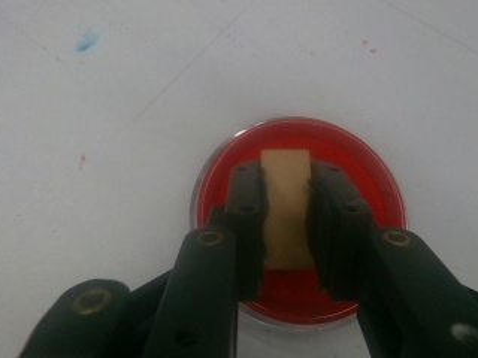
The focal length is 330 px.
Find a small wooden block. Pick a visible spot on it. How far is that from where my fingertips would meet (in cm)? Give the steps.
Where the fingertips would meet: at (283, 197), depth ≈ 11.2 cm
Small wooden block: at (286, 163), depth ≈ 9.6 cm
Ahead = object depth − fingertip depth = 9.6 − 11.2 = -1.6 cm
Right of the fingertips ≈ -0.1 cm
Down from the fingertips ≈ -1.1 cm
Total distance = √(ahead² + right² + down²) = √((-1.6)² + (-0.1)² + (-1.1)²) = 1.9 cm
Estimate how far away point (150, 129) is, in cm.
14.1
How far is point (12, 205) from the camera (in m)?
0.126
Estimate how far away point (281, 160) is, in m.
0.096
